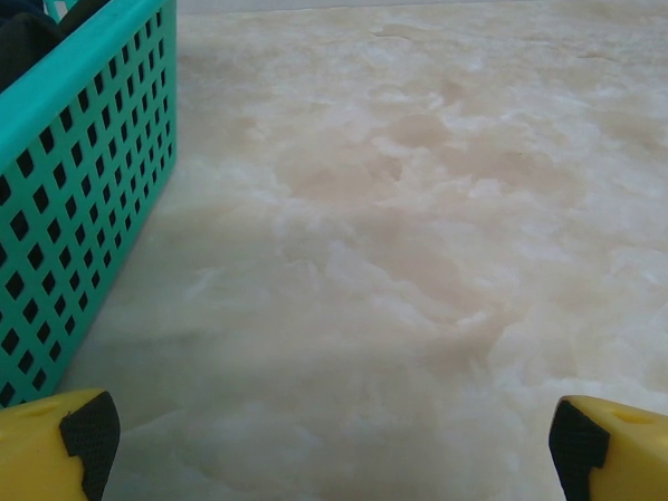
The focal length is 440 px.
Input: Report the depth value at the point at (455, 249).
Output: About 8.2 inches.
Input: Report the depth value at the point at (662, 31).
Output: About 14.4 inches.
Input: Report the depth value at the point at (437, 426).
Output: About 6.1 inches.
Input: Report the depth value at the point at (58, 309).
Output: About 5.7 inches.
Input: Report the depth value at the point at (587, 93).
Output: About 11.9 inches.
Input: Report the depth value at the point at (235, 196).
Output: About 9.2 inches.
